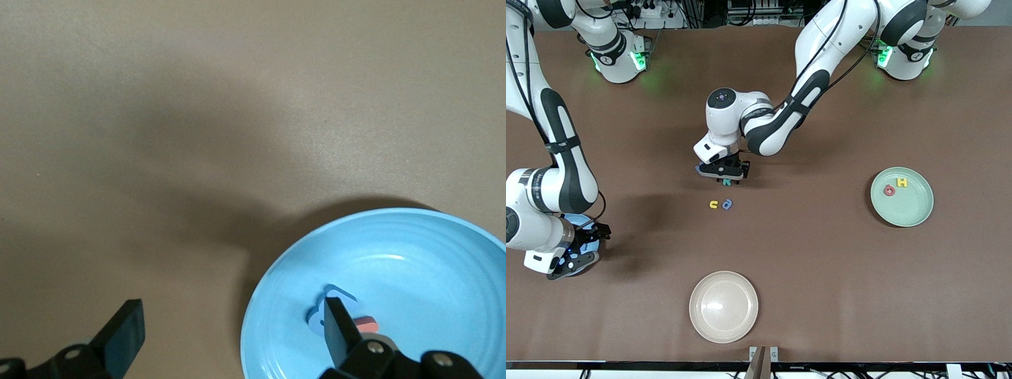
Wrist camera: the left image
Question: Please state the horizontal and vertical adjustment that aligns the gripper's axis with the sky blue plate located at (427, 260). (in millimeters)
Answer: 130 millimeters right, 6 millimeters up.

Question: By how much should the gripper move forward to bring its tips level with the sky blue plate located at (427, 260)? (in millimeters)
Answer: 45 millimeters.

